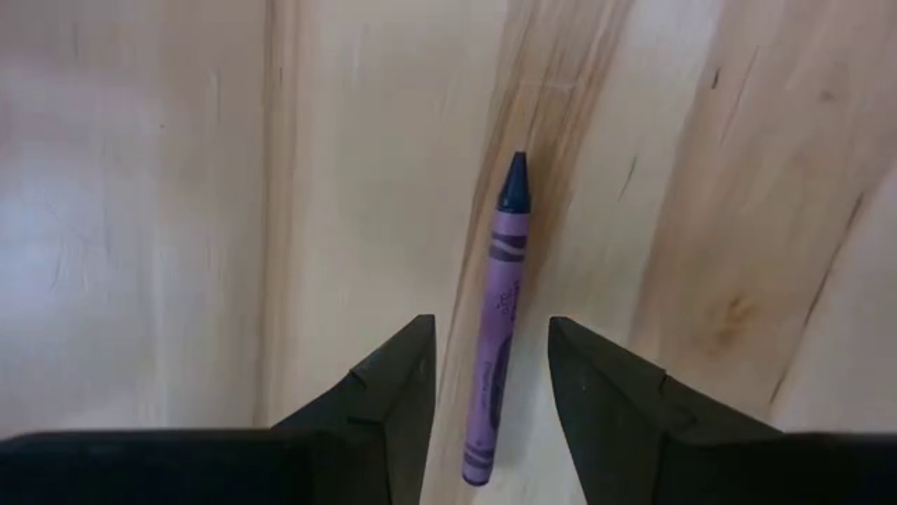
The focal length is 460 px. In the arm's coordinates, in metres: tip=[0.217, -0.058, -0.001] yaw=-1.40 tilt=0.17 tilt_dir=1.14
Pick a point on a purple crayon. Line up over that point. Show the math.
Purple crayon: pixel (512, 212)
Going straight down, the gripper lands at: (495, 327)
Offset right in the picture ≈ 0.003 m
Offset up in the picture ≈ 0.029 m
Picture right, in the arm's axes = (cos(yaw), sin(yaw)) = (cos(-1.40), sin(-1.40)) = (0.170, -0.985)
Picture up, in the arm's axes = (-sin(yaw), cos(yaw)) = (0.985, 0.170)
Move = offset right × picture right + offset up × picture up = 0.003 × (0.170, -0.985) + 0.029 × (0.985, 0.170) = (0.029, 0.002) m
Target = tip + move = (0.217, -0.058) + (0.029, 0.002) = (0.246, -0.056) m
Distance to move = √(0.029² + 0.002²) = 0.029 m
Already lined up (within 0.02 m)? 0.029 ≥ 0.02, so no
